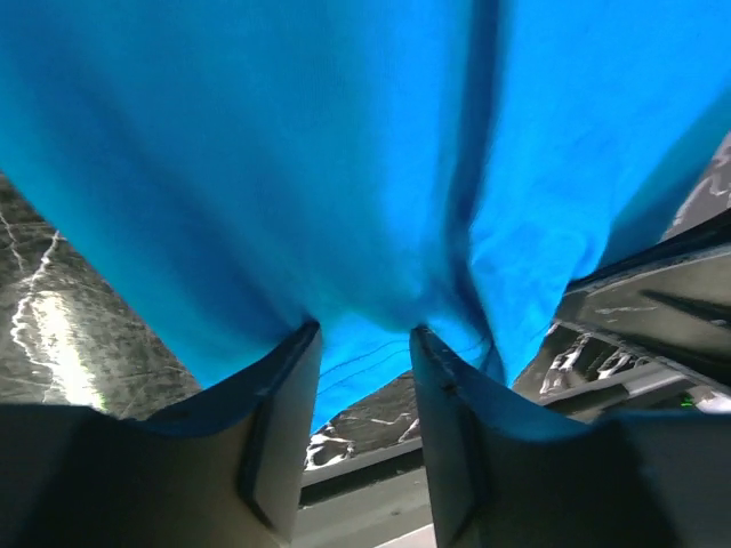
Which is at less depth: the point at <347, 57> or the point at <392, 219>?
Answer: the point at <347, 57>
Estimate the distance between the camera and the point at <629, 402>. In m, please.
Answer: 0.381 m
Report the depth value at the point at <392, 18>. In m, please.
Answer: 0.091 m
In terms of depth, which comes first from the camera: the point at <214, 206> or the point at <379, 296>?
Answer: the point at <214, 206>
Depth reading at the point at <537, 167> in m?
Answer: 0.138 m
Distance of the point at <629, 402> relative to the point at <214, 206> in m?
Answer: 0.402 m
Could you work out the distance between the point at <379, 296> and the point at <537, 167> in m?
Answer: 0.064 m
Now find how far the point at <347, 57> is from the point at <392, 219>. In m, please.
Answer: 0.046 m
